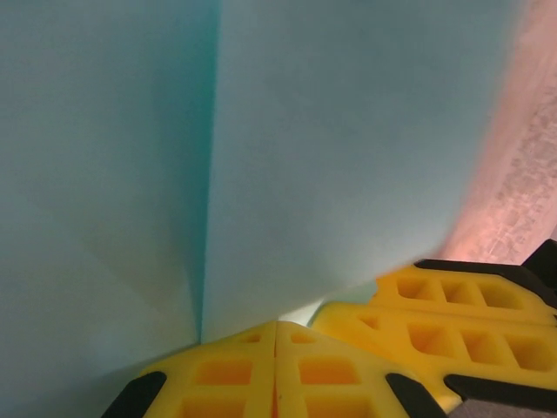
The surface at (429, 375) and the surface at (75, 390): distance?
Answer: ~6.7 cm
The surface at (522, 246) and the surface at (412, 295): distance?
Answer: ~32.6 cm
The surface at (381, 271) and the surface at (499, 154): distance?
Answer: ~10.6 cm
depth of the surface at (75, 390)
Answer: Roughly 6.2 cm.
